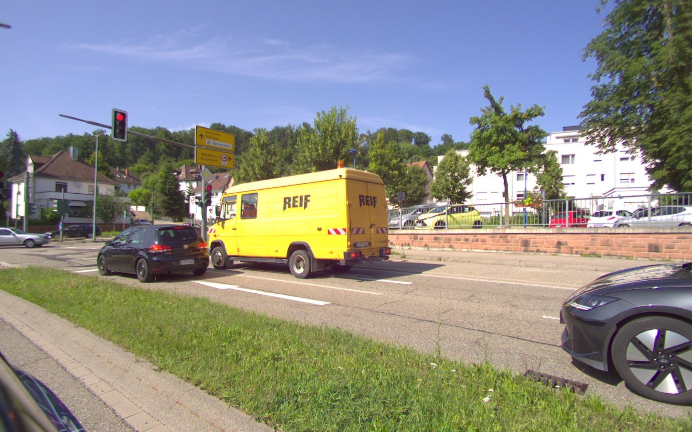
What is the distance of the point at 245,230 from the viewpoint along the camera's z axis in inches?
435

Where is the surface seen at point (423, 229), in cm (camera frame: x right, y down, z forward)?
(384, 64, 1834)

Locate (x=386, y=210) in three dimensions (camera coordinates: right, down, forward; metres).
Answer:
(1.13, -0.15, 10.36)

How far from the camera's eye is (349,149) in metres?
21.7

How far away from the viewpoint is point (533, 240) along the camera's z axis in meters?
14.0

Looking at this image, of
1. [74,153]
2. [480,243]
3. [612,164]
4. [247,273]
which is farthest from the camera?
[74,153]

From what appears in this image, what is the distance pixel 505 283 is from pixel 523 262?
349cm

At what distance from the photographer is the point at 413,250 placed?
1697 cm

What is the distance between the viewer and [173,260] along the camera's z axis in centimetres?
932

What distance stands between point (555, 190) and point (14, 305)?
47996 millimetres

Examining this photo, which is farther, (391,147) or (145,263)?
(391,147)

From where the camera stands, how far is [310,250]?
11260 millimetres

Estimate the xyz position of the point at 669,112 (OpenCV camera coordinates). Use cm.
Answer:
(2050, -636, 2375)

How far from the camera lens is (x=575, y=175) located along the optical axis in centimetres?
4919

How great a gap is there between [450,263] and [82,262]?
50.0 ft

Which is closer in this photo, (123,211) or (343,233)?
(343,233)

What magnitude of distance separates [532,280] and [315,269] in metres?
5.26

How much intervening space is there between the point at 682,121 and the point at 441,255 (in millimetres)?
20243

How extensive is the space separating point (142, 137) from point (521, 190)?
50.7 m

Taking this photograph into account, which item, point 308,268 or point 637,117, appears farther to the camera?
point 637,117

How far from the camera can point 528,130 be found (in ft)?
55.0

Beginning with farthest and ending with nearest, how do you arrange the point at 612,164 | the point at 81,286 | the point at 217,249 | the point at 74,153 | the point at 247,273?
the point at 74,153, the point at 612,164, the point at 217,249, the point at 247,273, the point at 81,286

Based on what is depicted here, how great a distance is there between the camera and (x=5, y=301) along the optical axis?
22.3 feet
